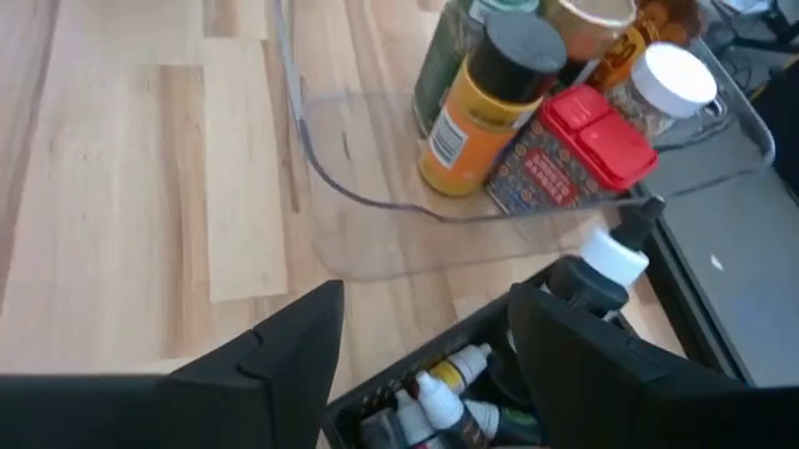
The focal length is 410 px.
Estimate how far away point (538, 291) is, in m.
0.10
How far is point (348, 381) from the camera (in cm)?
21.5
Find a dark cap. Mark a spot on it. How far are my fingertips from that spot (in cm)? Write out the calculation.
Where the fingertips would meet: at (435, 295), depth ≈ 10.9 cm
Dark cap: at (517, 61), depth ≈ 19.0 cm
Ahead = object depth - fingertip depth = 19.0 - 10.9 = 8.1 cm
Right of the fingertips ≈ 4.6 cm
Down from the fingertips ≈ -9.6 cm
Distance = √(ahead² + right² + down²) = √(8.1² + 4.6² + (-9.6)²) = 13.4 cm
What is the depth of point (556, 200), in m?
0.25
